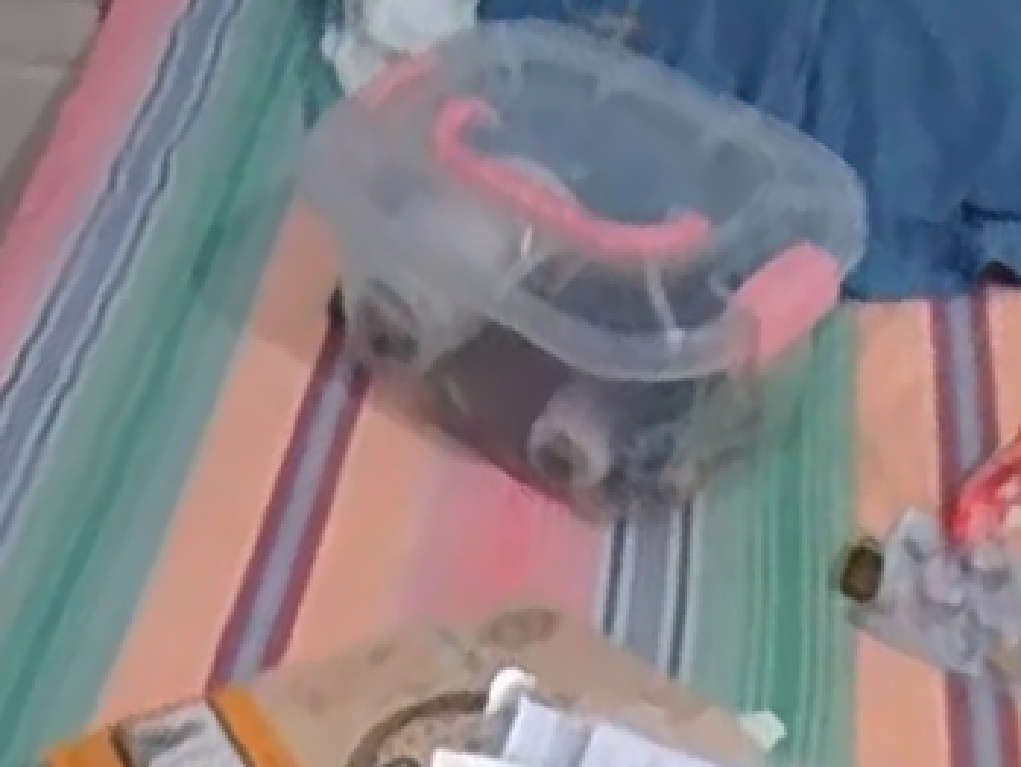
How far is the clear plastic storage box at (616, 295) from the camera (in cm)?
80.0
